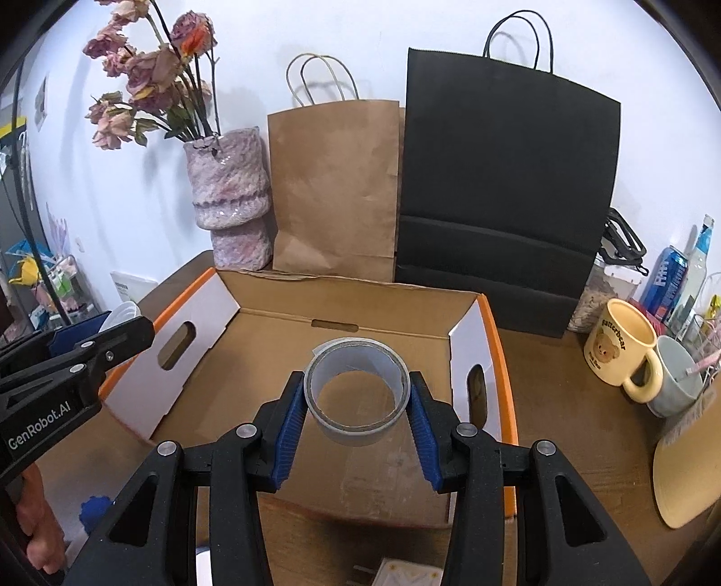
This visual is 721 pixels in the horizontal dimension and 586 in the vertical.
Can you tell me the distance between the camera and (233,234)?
1.306 ft

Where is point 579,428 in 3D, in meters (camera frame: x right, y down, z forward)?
(0.235, 0.130, 0.199)

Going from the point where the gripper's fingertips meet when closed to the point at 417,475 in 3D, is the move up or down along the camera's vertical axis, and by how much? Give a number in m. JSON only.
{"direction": "down", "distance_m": 0.100}

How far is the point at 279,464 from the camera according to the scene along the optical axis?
66 millimetres

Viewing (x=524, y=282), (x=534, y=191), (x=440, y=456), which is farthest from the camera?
(x=524, y=282)

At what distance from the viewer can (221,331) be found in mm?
318

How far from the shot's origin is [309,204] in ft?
1.233

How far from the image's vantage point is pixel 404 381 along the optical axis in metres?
0.109

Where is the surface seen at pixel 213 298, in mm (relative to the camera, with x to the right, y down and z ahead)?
(-179, -9, 315)

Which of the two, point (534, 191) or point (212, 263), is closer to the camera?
point (534, 191)

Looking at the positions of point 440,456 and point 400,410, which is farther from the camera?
point 400,410

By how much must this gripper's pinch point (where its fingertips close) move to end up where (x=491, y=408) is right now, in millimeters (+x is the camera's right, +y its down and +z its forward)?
(100, 41, 51)

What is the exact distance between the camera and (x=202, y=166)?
1.023 ft

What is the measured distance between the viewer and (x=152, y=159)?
46.8 cm

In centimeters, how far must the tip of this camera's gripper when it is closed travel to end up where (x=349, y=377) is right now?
15.1

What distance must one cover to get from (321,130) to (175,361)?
0.336 metres

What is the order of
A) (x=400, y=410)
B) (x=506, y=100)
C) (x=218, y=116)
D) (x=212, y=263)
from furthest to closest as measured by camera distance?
(x=212, y=263)
(x=218, y=116)
(x=506, y=100)
(x=400, y=410)

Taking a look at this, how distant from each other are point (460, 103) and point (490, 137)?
46 millimetres

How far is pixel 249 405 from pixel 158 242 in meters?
0.655

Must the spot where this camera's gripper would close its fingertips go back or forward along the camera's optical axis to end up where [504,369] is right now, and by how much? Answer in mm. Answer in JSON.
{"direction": "forward", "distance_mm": 59}

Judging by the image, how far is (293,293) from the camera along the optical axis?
0.324 metres

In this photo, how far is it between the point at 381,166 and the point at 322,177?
0.272 feet

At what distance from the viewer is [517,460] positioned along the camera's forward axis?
0.063 meters

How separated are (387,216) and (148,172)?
2.065ft

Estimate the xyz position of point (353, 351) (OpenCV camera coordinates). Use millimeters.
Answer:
(-2, 21, 125)

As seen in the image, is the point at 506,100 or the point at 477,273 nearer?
the point at 506,100

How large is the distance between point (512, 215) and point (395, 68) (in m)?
0.257
